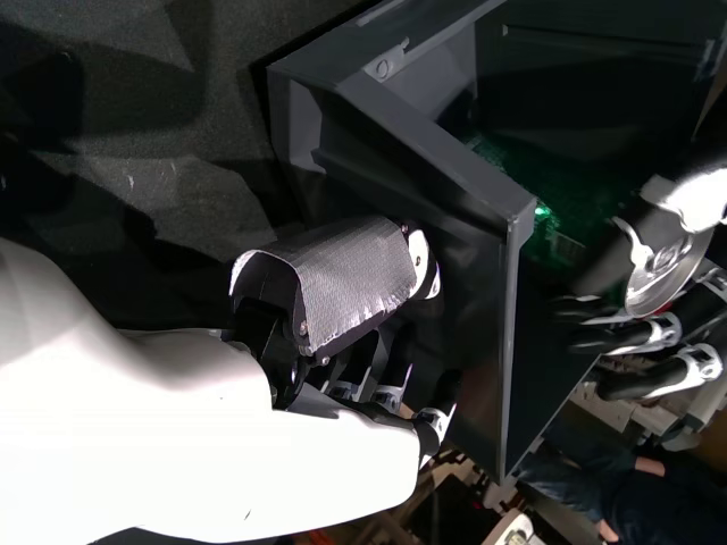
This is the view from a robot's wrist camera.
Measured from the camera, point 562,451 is 6.7 feet away.
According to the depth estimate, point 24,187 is 0.4 feet from the camera.
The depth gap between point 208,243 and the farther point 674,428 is 8.9 feet.
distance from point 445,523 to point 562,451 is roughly 3.6 feet
